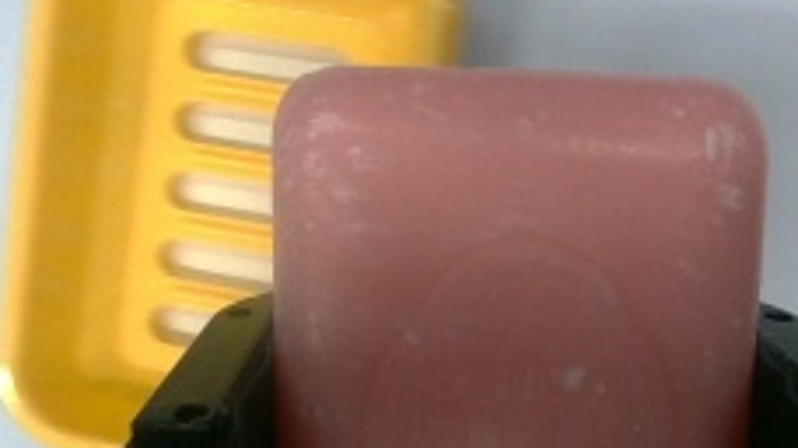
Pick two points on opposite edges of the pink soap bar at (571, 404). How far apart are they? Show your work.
Real size ≈ 4.5 cm
Endpoints: (281, 404), (747, 404)
Apparent size = 747 − 281 = 466 px
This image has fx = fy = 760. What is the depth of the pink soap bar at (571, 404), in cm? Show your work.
Distance = focal length × real size / apparent size = 760 × 4.5 / 466 = 7.3 cm
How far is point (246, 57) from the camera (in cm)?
18.8
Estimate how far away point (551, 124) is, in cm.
6.8
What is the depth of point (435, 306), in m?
0.069
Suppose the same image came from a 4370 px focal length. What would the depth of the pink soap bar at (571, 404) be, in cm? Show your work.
Distance = focal length × real size / apparent size = 4370 × 4.5 / 466 = 42.2 cm
